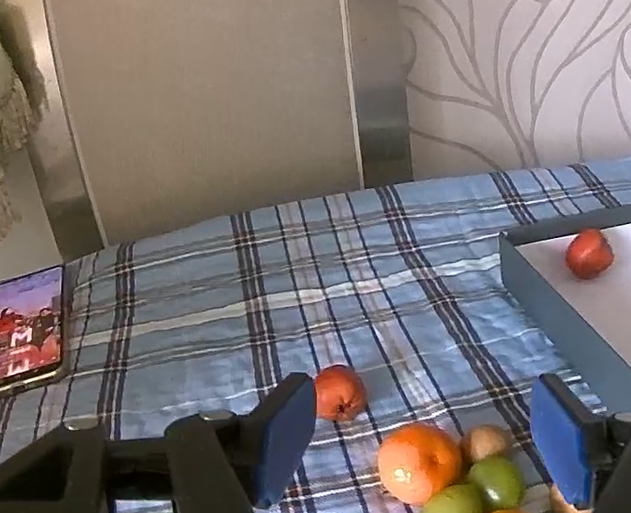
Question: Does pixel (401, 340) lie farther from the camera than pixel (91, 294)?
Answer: Nope

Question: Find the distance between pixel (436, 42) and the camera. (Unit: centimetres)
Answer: 62.9 cm

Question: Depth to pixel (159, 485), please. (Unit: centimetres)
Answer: 9.2 cm

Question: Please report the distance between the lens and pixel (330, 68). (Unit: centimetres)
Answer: 58.2 cm

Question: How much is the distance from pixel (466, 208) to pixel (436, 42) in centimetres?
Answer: 22.3 cm

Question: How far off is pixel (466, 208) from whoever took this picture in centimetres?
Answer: 51.4 cm

